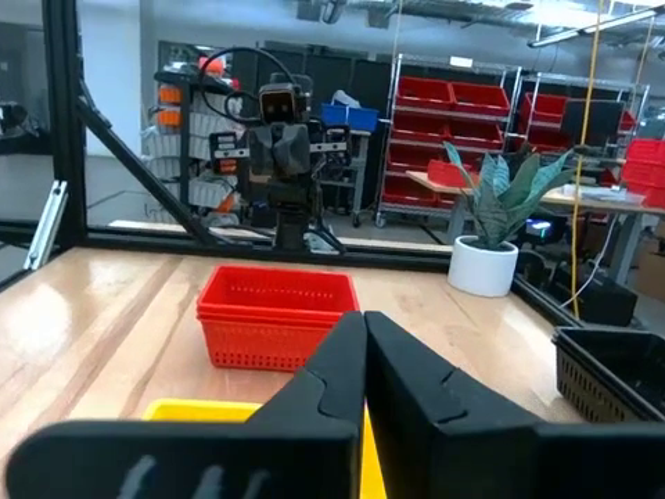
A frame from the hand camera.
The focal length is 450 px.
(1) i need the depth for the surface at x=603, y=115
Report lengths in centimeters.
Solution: Approximately 356 cm
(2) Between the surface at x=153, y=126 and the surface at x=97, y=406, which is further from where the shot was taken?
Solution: The surface at x=153, y=126
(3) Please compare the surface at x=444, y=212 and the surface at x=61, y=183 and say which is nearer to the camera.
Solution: The surface at x=61, y=183
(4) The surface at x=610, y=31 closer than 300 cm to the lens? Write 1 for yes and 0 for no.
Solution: 0
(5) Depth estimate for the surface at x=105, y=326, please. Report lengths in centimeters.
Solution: Approximately 48 cm
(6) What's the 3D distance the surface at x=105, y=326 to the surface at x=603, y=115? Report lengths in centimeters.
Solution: Approximately 403 cm
